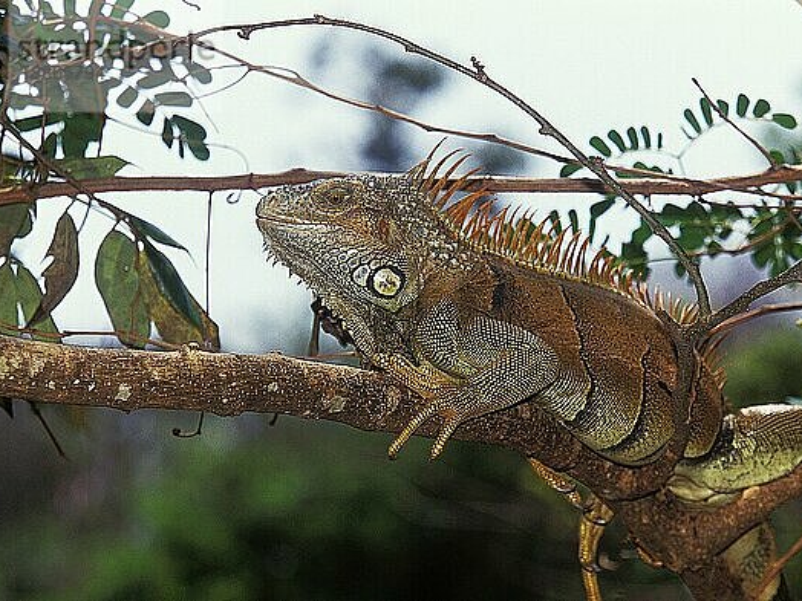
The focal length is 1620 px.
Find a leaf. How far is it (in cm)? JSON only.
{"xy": [123, 289], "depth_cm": 106.9}
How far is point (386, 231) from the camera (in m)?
0.940
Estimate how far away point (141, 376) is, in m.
0.822
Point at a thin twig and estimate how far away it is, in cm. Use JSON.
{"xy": [511, 98], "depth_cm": 83.2}
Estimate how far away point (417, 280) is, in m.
0.953
